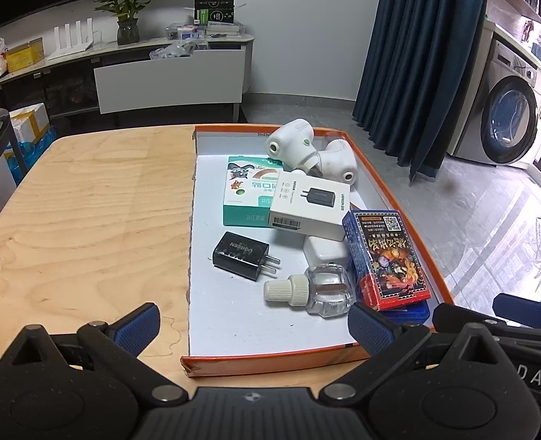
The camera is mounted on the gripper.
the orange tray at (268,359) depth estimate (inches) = 7.5
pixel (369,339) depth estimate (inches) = 4.3
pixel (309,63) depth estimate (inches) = 61.0
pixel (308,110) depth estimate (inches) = 66.7
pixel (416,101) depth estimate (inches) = 46.0
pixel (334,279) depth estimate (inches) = 10.1
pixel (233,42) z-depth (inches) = 42.2
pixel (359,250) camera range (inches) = 9.4
